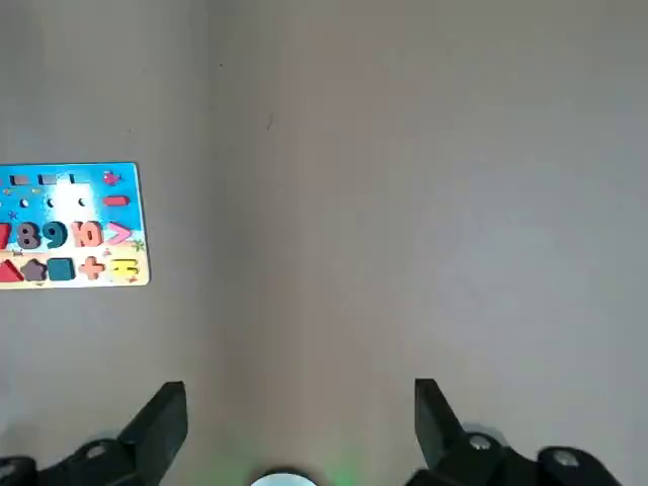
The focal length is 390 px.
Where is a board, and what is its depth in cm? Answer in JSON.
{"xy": [71, 226], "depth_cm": 55.7}
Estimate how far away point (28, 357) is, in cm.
60.3
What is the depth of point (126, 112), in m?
0.534
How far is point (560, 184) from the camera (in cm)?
55.9
